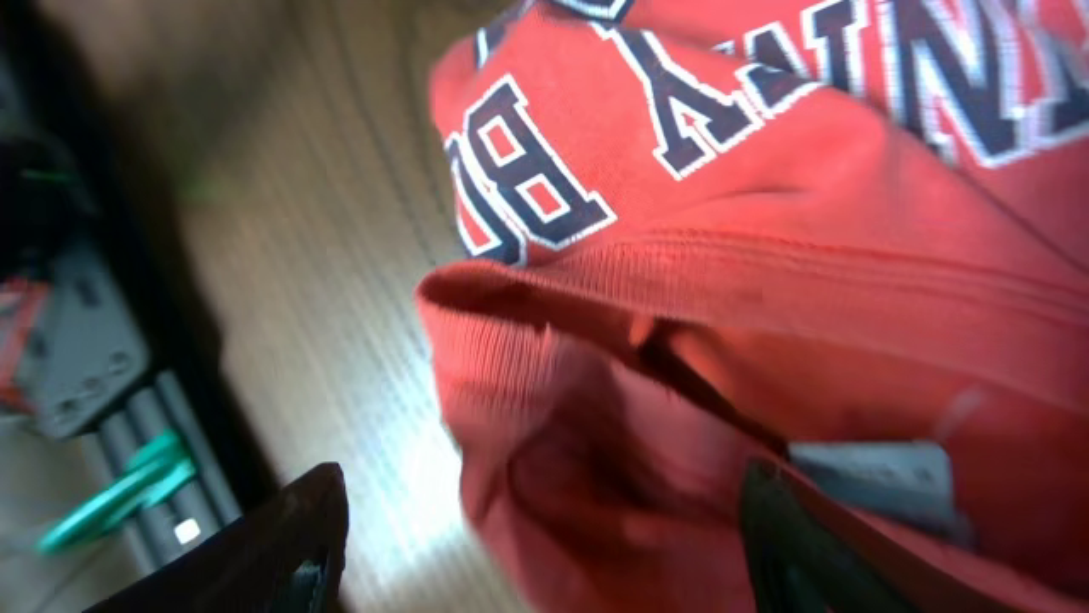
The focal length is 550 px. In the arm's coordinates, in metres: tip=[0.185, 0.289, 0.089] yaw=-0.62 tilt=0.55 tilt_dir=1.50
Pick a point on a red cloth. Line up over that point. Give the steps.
Red cloth: at (810, 239)
Where the gripper would land: (576, 468)
Gap right in the image ≈ 0.047 m
Gap up in the image ≈ 0.050 m
Image right, in the arm's axes = (cos(yaw), sin(yaw)) = (cos(-0.62), sin(-0.62)) = (0.814, -0.581)
Image up, in the arm's axes = (-sin(yaw), cos(yaw)) = (0.581, 0.814)
Move = gap right × image right + gap up × image up = 0.047 × (0.814, -0.581) + 0.050 × (0.581, 0.814) = (0.067, 0.013) m
New position = tip + move = (0.185, 0.289) + (0.067, 0.013) = (0.252, 0.302) m
Distance to move = √(0.067² + 0.013²) = 0.068 m
Lined up before the move (within 0.02 m)? 0.068 ≥ 0.02, so no
